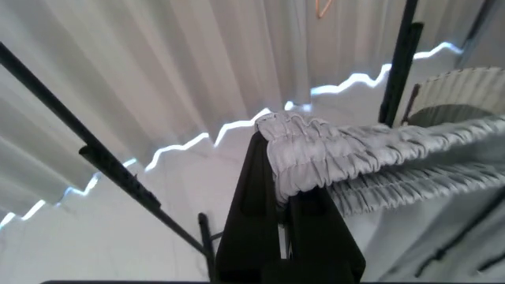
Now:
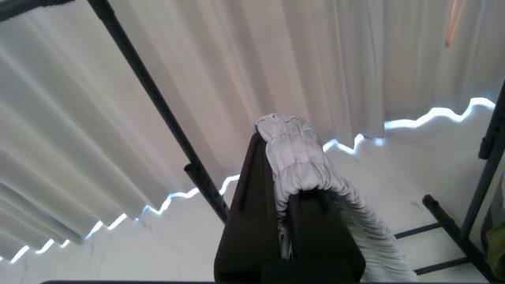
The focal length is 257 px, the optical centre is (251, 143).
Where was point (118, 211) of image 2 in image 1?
[33, 199]
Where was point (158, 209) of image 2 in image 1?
[83, 190]
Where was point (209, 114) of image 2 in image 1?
[128, 85]
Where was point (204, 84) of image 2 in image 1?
[117, 50]
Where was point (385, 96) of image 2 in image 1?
[310, 63]
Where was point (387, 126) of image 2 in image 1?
[313, 93]
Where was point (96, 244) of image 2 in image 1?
[8, 239]
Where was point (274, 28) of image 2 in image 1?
out of view
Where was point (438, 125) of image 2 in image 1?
[356, 90]
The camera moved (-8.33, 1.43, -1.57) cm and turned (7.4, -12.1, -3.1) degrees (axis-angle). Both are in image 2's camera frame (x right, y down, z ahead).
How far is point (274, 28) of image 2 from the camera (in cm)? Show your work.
Match in image 1: out of view, so can't triangulate
Depth: about 108.3 cm
